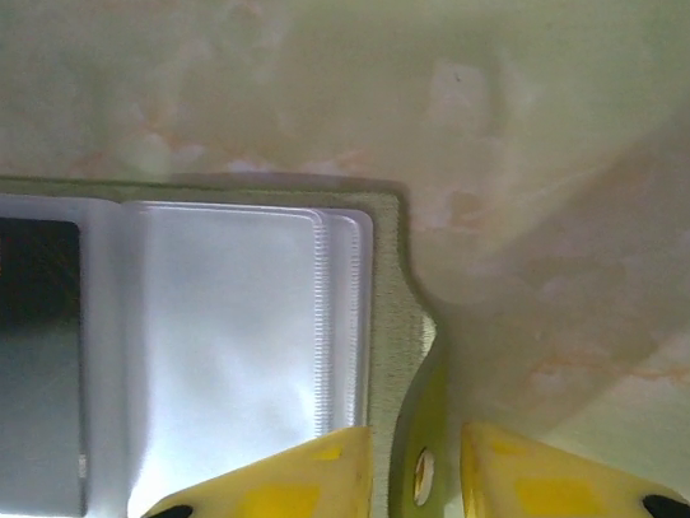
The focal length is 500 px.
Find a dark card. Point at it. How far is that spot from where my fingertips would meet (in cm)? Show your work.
Where the fingertips would meet: at (416, 449), depth: about 9.3 cm
Dark card: at (40, 438), depth: about 14.3 cm
Ahead = object depth - fingertip depth = 14.3 - 9.3 = 5.0 cm
Right of the fingertips: about -10.9 cm
Down from the fingertips: about 1.7 cm
Total distance = sqrt(ahead^2 + right^2 + down^2) = sqrt(5.0^2 + (-10.9)^2 + 1.7^2) = 12.1 cm
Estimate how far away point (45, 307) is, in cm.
13.5
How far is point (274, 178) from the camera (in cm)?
12.9
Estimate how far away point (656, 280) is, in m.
0.098
